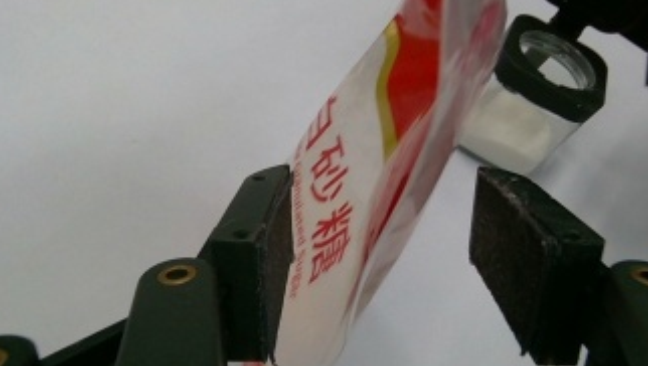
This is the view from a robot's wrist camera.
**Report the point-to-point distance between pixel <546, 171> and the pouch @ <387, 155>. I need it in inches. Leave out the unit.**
10.7

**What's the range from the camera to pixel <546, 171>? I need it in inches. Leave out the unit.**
13.6

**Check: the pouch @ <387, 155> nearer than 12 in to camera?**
yes

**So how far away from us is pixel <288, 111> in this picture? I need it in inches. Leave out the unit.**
12.1

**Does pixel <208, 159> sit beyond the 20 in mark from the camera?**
no

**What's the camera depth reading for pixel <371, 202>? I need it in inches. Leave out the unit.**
5.1

